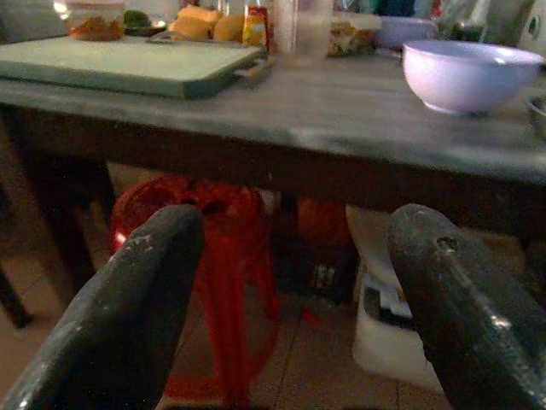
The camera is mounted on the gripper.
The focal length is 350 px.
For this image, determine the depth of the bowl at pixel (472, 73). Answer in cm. 34.2 cm
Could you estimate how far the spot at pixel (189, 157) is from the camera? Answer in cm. 38.2 cm
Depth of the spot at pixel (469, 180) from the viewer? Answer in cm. 31.6 cm
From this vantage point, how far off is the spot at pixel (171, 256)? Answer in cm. 7.5 cm
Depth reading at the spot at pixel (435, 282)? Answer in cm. 7.3 cm
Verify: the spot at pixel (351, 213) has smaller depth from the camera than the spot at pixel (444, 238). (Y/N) N
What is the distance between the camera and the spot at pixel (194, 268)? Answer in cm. 9.4 cm
